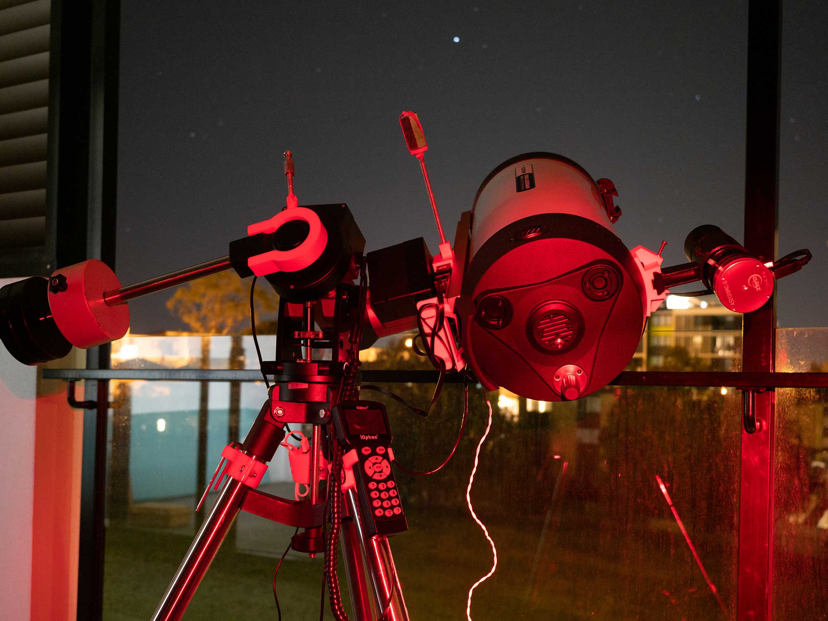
(1) For this image, determine the depth of the hand controller.
A) 0.934 m
B) 0.175 m
C) 0.535 m
D) 0.306 m
Solution: A
(2) Estimate the distance that separates the spot at pixel <523, 310> and the hand controller at <371, 463>.
A) 0.367 m
B) 0.259 m
C) 0.184 m
Solution: B
(3) how about the spot at pixel <523, 310>, is it farther than 2 m from the camera
A) No
B) Yes
Solution: A
(4) Give me the depth of the spot at pixel <475, 296>.
A) 1.332 m
B) 2.744 m
C) 0.928 m
D) 1.912 m
Solution: C
